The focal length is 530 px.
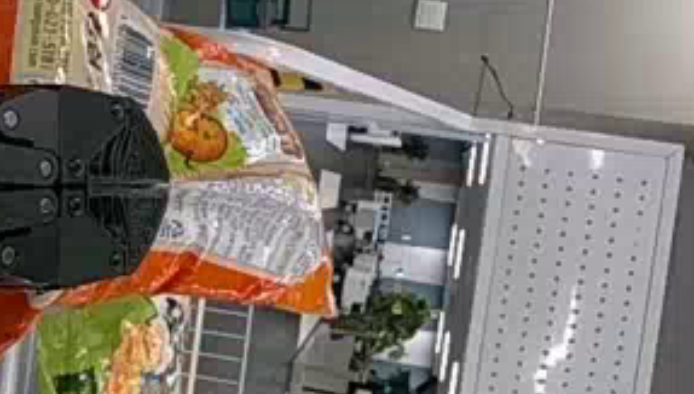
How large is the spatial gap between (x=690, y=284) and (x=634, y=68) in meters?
1.316

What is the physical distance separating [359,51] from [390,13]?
0.208 m

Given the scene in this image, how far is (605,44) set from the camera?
2.090 m

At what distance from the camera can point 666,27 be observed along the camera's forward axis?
206.0 cm

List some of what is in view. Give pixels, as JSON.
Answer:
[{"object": "orange bag", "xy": [247, 218]}]

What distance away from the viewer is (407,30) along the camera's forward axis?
220.0 centimetres

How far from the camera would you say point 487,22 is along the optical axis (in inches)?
85.27

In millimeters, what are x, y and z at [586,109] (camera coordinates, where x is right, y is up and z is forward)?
(961, 351, 2098)

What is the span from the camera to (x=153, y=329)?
47.6 cm

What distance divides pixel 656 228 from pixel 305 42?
191.9cm

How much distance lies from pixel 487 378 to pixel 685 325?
106.30 inches

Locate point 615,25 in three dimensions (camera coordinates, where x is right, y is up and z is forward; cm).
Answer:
(107.8, 69.2, 208.6)

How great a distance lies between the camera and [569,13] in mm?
2110

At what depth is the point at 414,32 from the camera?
2.197 meters

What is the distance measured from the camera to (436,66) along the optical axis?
2.195m

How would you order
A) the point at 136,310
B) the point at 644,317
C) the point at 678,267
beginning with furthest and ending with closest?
the point at 678,267 > the point at 644,317 > the point at 136,310

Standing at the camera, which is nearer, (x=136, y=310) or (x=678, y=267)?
(x=136, y=310)

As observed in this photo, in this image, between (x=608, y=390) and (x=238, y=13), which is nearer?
(x=608, y=390)
